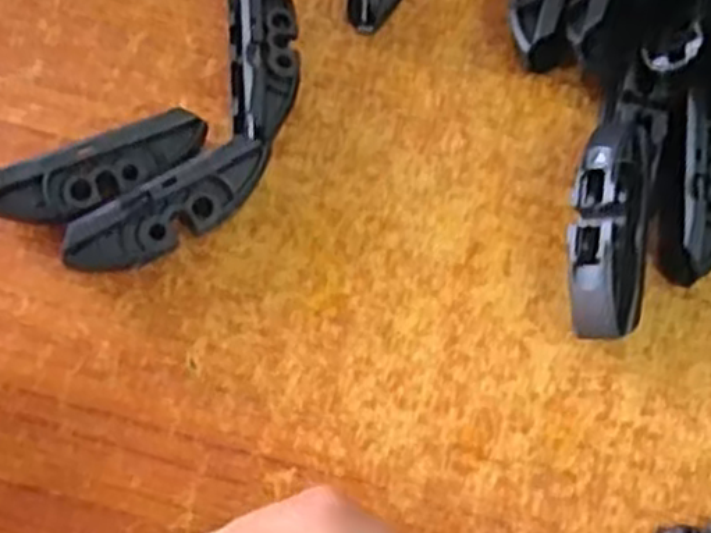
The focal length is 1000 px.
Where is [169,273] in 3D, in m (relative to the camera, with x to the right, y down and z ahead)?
(-0.060, 0.002, 0.322)

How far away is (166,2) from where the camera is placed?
363 mm

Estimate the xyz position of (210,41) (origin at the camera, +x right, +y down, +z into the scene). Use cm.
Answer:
(-5.2, -8.1, 36.0)

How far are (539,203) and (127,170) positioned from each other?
13.7 cm

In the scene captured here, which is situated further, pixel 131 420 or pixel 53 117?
pixel 53 117

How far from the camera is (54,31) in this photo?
356mm

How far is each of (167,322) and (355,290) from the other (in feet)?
0.20

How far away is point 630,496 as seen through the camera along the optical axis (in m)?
0.30

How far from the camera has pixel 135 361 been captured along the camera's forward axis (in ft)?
1.02

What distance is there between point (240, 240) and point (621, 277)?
4.80 inches

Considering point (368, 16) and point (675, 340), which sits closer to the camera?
point (675, 340)

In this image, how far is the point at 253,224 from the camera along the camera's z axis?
1.081ft

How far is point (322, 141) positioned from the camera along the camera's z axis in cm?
34.5

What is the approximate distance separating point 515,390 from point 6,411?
0.16 meters

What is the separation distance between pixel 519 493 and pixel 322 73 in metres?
0.16

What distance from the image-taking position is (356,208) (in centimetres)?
33.5

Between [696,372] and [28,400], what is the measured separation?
0.21 m

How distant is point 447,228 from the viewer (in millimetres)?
334

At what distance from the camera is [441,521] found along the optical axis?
295 mm

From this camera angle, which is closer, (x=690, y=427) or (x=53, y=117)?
(x=690, y=427)

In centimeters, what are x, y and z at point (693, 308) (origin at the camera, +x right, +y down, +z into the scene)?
(11.1, 1.4, 32.7)
